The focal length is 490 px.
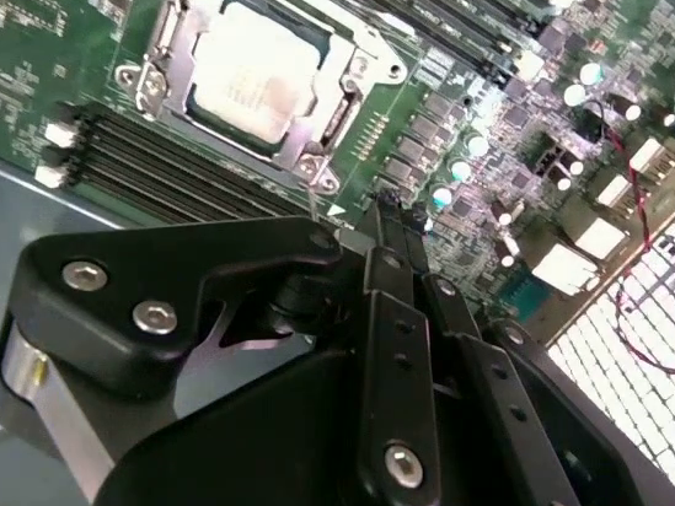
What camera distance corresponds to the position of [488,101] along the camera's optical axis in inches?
7.81

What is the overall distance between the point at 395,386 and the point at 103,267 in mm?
49

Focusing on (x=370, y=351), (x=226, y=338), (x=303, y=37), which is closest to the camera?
(x=370, y=351)

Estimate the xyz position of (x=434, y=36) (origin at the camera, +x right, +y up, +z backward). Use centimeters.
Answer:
(3.7, 8.3, -18.6)

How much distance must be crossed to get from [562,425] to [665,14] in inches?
6.65

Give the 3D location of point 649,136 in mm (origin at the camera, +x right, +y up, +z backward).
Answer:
(124, 46, -189)

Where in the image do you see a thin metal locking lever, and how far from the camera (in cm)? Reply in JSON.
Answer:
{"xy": [312, 203], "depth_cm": 22.4}

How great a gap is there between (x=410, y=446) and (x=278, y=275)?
1.91 inches

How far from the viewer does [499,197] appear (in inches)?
8.57

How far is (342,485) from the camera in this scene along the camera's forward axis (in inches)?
2.45

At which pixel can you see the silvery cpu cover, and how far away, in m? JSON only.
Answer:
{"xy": [164, 54], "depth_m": 0.191}

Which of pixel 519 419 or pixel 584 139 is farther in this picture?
pixel 584 139

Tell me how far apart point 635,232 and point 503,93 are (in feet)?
0.255

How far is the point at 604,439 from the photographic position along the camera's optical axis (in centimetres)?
9.0

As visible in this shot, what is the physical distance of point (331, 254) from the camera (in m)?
0.110

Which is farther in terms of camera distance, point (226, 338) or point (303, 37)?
point (303, 37)

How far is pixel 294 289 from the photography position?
0.106 meters

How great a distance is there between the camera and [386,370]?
7.8 cm

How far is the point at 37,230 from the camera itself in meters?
0.219
